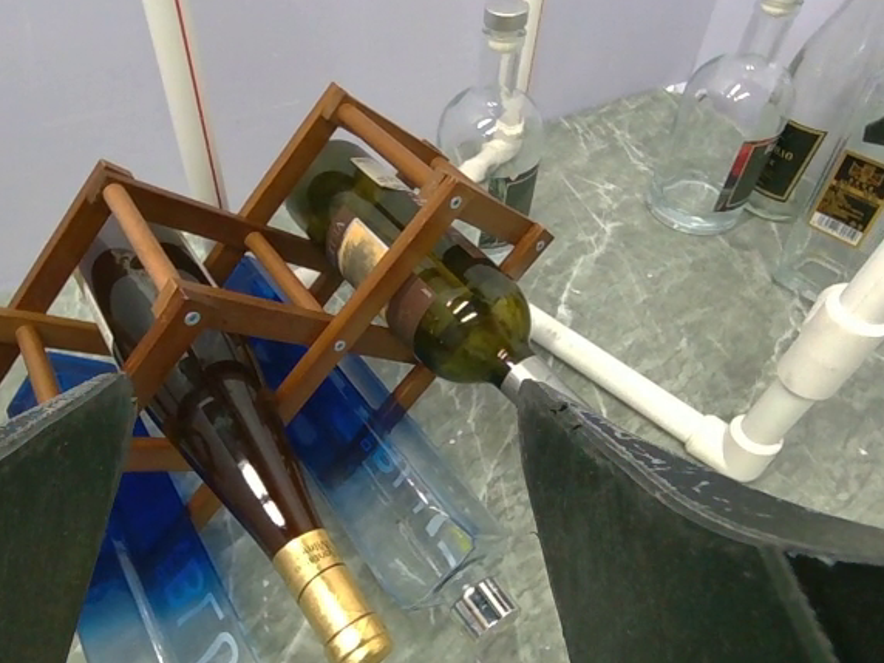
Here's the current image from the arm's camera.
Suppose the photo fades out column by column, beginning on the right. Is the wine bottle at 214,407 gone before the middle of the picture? no
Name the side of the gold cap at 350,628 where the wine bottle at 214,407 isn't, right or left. right
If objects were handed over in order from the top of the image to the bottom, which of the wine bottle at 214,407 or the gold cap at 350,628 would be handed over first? the wine bottle
